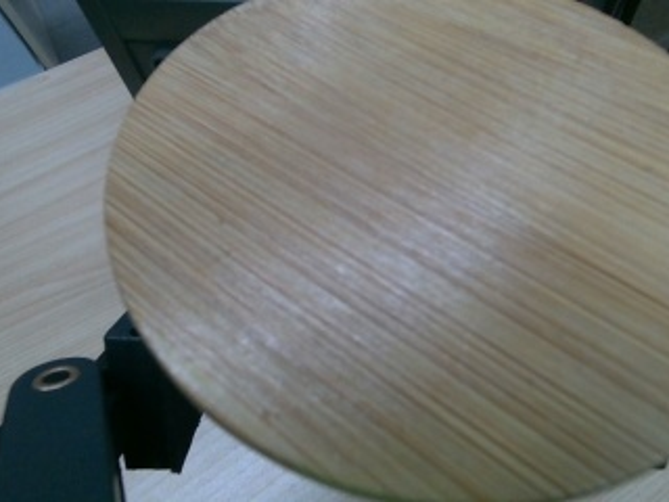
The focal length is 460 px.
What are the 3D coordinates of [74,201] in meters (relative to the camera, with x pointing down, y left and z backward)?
(-0.032, 0.170, -0.293)

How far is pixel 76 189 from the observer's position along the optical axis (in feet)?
0.98

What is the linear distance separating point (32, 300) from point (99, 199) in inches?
2.96

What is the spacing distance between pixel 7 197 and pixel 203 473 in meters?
0.23

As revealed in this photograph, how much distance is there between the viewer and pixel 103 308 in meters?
0.25

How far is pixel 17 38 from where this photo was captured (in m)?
1.20

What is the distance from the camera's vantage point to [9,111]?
352 mm

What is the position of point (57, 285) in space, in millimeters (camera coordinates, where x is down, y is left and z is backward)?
(20, 159, -257)

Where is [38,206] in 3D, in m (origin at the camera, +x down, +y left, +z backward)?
(-0.030, 0.195, -0.294)

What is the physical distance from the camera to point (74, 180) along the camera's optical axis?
304 millimetres

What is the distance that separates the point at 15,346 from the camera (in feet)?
0.78

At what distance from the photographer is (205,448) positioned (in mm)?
202

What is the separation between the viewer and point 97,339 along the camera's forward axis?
0.24 meters

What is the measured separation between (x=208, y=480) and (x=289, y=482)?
0.118 ft

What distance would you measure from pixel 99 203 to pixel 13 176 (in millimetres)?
78

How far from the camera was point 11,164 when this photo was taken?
1.046 ft

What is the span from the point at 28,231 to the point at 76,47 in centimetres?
147.1
